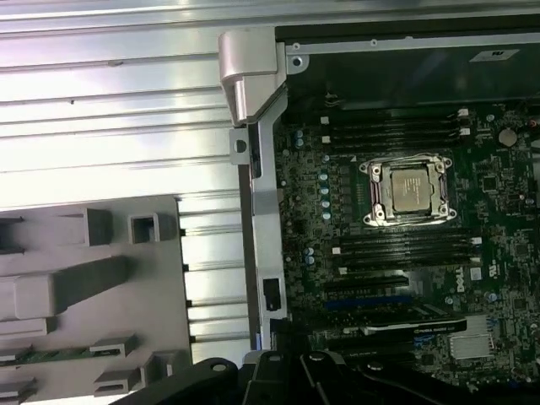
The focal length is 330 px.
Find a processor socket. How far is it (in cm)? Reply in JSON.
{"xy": [407, 190], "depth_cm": 35.4}
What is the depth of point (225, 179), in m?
0.374
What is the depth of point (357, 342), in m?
0.352
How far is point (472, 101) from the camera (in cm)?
36.4
